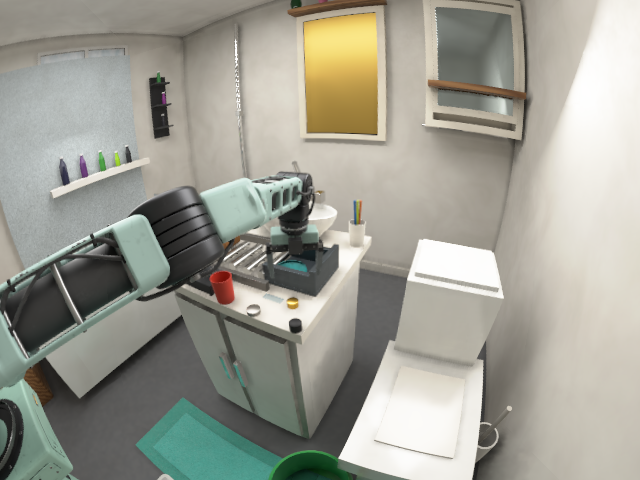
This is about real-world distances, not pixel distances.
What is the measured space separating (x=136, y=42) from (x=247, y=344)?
123.25 inches

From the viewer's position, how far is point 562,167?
81.2 centimetres

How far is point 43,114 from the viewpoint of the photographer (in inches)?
49.04

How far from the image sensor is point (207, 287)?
2.820ft

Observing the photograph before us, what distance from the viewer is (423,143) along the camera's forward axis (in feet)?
6.298

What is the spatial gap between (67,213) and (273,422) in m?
2.374

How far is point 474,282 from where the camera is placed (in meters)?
0.819

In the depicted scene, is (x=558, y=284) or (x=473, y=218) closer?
(x=558, y=284)

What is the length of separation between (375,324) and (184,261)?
1830mm

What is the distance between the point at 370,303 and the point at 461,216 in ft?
3.369

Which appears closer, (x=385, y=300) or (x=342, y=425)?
(x=342, y=425)

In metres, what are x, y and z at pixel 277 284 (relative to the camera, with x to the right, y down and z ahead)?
(-0.145, 0.152, 0.916)

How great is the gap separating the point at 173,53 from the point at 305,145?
2.061 metres

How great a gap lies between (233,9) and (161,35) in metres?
0.970

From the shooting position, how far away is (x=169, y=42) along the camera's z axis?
2.241 metres

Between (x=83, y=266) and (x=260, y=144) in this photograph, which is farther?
(x=260, y=144)

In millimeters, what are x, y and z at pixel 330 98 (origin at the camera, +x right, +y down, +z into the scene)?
(86, -1164, 2045)

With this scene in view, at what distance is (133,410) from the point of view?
45.44 inches

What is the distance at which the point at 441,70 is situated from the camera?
4.663ft

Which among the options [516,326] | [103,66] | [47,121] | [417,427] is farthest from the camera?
[103,66]

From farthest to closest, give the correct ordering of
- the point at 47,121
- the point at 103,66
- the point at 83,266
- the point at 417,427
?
the point at 103,66 → the point at 47,121 → the point at 417,427 → the point at 83,266

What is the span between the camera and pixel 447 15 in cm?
121.8

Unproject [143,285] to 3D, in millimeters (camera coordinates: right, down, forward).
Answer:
(-176, 45, 231)
